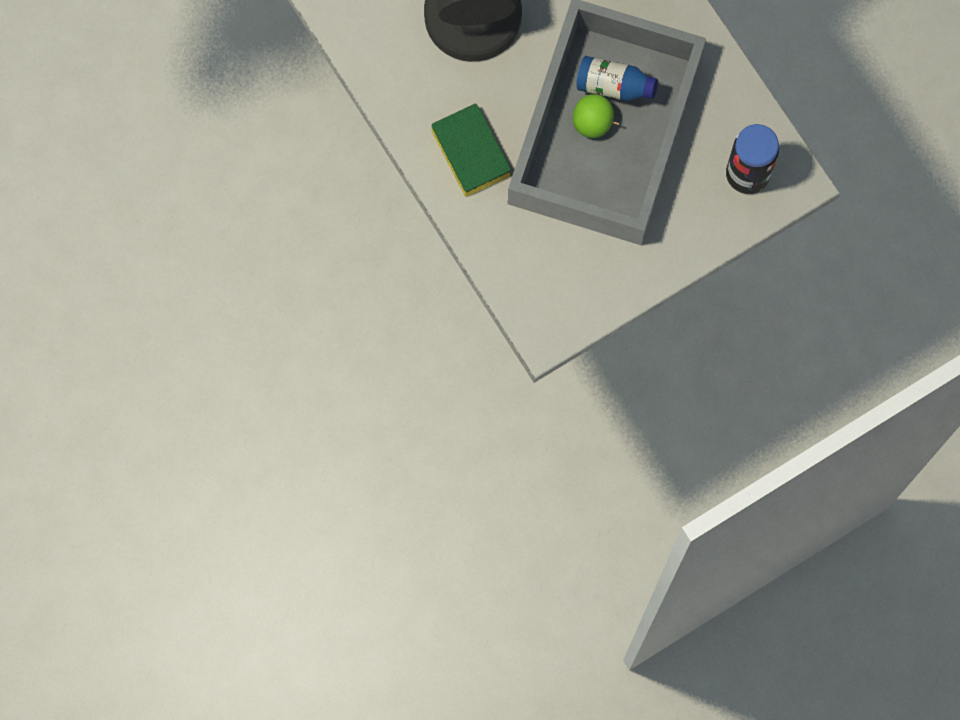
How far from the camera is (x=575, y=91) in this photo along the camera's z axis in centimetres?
373.4

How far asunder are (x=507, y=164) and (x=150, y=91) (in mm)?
1205

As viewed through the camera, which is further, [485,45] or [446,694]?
[446,694]

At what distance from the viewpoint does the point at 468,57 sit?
372.7cm

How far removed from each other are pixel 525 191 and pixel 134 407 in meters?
1.185

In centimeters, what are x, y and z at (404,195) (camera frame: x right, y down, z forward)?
(-13.6, -29.5, 463.6)

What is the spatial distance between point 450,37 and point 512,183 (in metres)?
0.252

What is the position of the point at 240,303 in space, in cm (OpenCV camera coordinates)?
(-42.6, -10.0, 459.0)

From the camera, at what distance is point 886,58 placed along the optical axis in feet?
15.406

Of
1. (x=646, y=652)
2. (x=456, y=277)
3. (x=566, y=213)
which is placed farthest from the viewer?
(x=456, y=277)

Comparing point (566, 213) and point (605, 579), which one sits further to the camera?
point (605, 579)

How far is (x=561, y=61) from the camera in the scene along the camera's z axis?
12.072ft

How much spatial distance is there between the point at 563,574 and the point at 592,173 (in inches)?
39.45

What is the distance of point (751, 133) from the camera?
11.738ft

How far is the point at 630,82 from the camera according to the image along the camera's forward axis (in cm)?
365.4

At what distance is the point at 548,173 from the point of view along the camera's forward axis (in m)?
3.705

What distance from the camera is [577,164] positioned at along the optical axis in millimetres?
3708

